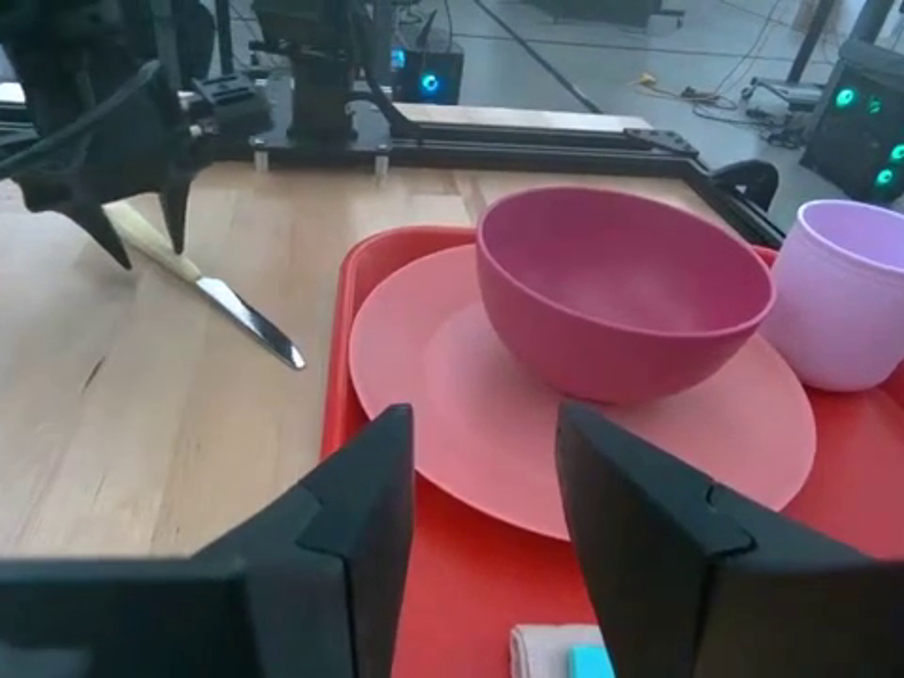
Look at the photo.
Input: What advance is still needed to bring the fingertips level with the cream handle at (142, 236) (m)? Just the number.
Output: 0.316
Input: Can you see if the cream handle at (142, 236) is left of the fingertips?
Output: yes
